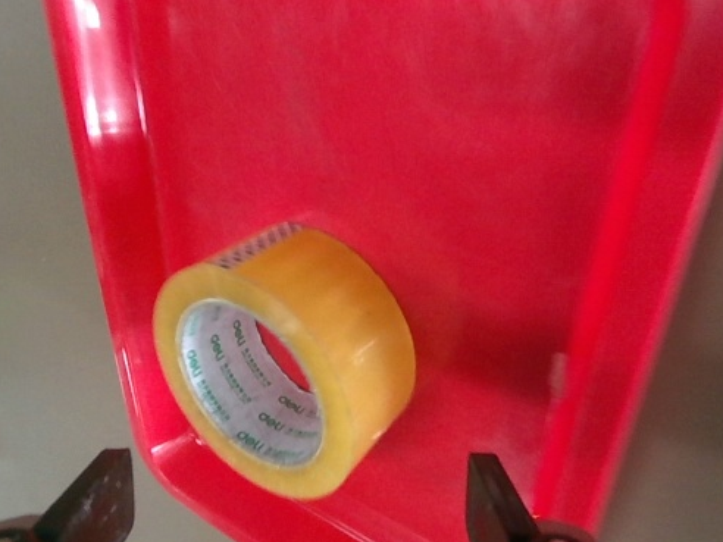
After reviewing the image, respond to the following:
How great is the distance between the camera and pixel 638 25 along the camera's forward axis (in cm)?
15.6

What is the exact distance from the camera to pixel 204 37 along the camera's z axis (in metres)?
0.240

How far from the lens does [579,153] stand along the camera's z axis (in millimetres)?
178

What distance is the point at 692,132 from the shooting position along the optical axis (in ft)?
0.459

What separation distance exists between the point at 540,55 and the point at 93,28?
19.7cm

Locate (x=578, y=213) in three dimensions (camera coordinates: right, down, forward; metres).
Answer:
(0.070, -0.019, 0.186)

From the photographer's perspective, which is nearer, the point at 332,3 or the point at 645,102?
the point at 645,102

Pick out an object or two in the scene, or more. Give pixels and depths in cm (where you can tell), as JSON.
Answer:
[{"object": "tray", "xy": [487, 110], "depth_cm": 18.8}, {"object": "tape", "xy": [288, 359]}]

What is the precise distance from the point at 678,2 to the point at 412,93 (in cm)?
8.7

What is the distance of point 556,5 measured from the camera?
0.540ft

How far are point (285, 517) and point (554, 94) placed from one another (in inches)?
10.86

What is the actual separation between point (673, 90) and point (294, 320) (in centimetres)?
13.7

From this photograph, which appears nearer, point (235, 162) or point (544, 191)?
point (544, 191)

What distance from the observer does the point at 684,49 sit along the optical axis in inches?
5.25

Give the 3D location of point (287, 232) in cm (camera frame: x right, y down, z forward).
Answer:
(-3.2, -1.7, 24.6)

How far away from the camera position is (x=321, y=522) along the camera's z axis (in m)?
0.330

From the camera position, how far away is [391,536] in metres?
0.307

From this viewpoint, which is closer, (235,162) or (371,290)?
(371,290)
